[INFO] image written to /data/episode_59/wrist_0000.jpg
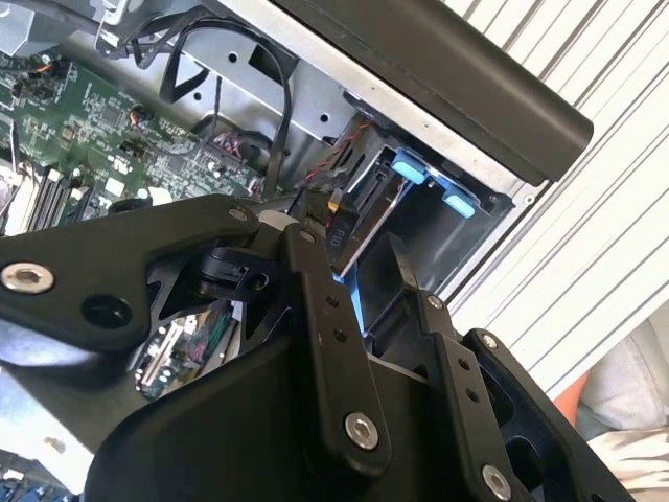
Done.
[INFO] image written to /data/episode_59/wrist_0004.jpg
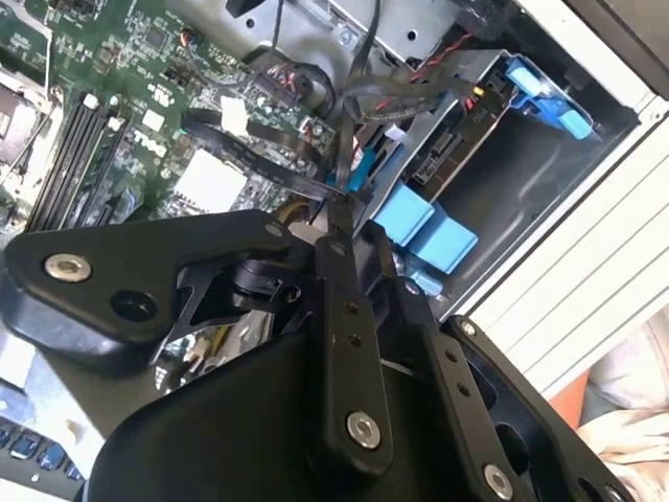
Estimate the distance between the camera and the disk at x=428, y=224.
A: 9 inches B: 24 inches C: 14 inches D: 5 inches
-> A: 9 inches
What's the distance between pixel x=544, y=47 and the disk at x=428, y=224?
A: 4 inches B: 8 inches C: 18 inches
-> A: 4 inches
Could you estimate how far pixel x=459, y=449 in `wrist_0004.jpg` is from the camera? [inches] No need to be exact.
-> 3 inches
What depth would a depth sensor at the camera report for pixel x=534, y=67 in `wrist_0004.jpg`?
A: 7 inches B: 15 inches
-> A: 7 inches
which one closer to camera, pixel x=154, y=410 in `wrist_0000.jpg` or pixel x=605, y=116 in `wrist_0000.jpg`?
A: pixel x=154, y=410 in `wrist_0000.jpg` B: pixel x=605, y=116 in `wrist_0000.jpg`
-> A: pixel x=154, y=410 in `wrist_0000.jpg`
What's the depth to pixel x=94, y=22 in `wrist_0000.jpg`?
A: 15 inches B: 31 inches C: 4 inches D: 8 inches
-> D: 8 inches
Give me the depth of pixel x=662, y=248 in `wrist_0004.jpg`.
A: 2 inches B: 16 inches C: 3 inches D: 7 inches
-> B: 16 inches
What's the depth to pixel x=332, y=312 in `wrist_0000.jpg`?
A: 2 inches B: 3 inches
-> B: 3 inches
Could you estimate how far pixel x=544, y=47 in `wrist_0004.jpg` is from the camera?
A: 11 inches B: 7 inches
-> B: 7 inches
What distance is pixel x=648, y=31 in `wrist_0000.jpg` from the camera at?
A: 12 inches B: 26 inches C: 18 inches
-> A: 12 inches
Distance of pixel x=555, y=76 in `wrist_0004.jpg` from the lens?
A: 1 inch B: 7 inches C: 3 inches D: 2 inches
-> B: 7 inches
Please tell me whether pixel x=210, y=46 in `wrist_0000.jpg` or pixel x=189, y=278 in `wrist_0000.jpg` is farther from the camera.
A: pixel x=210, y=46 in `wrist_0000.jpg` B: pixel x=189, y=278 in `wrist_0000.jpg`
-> A: pixel x=210, y=46 in `wrist_0000.jpg`
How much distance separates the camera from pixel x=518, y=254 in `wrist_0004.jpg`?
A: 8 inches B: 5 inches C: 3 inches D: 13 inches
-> A: 8 inches
